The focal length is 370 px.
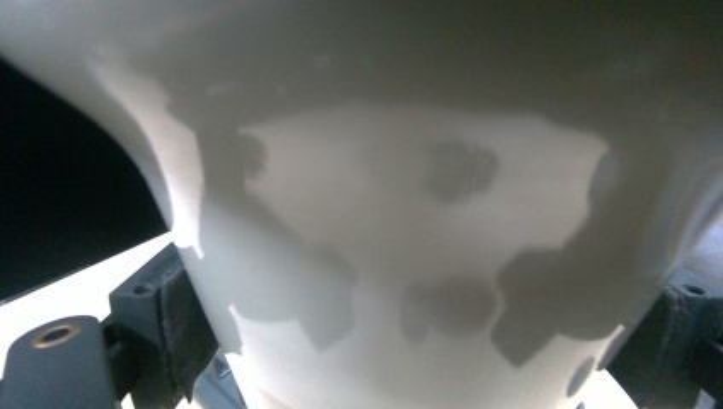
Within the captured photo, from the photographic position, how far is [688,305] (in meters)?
0.063

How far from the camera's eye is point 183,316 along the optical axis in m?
0.071

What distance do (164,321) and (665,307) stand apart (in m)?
0.089

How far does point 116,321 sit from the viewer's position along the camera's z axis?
6.6 centimetres

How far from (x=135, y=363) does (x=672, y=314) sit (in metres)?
0.095

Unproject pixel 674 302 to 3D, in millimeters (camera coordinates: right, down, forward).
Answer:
(54, 17, 64)

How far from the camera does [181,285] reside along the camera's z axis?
0.071 m

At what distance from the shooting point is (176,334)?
0.226 ft

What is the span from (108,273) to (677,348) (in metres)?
0.477

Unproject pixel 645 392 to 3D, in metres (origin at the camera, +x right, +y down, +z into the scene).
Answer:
(0.054, 0.036, 0.070)

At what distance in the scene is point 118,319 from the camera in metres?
0.066

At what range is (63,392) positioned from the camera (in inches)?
2.00

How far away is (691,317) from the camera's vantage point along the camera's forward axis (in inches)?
2.50

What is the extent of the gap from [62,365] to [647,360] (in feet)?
0.325

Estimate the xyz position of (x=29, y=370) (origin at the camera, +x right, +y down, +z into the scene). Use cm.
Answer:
(-4.9, 2.4, 5.4)

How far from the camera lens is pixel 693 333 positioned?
6.4 cm
